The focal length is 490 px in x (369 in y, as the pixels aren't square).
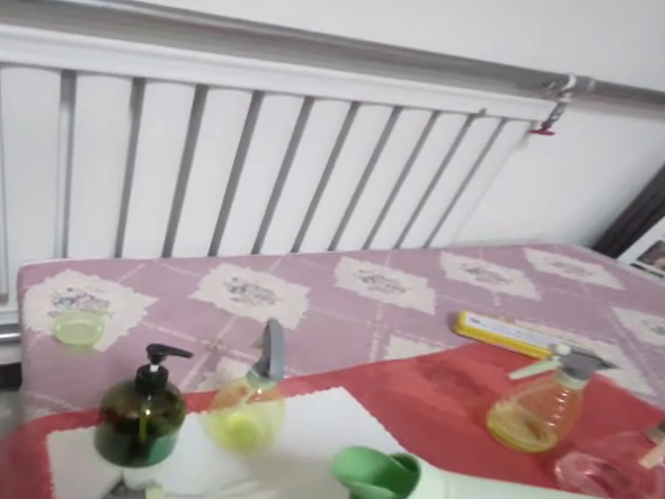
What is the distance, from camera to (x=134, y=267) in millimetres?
835

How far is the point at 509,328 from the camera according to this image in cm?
94.7

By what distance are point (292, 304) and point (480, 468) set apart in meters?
0.392

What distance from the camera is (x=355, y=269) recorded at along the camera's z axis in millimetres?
1081

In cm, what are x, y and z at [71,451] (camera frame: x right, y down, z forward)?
(-25.6, 26.8, 44.0)

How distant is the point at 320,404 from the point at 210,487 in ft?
0.672

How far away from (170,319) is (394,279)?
1.679 feet

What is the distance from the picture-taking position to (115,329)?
0.650m

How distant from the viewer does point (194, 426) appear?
525mm

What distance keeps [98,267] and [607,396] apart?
83.6cm

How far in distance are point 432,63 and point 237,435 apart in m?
0.889

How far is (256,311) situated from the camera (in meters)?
0.809

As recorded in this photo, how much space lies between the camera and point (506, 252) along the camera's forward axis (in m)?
1.407

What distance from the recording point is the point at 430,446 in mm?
641

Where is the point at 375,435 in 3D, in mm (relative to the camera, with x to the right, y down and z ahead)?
(44, 284, 595)

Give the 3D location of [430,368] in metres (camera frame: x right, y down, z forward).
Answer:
(0.136, 0.233, 0.787)

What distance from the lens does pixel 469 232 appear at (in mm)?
1411
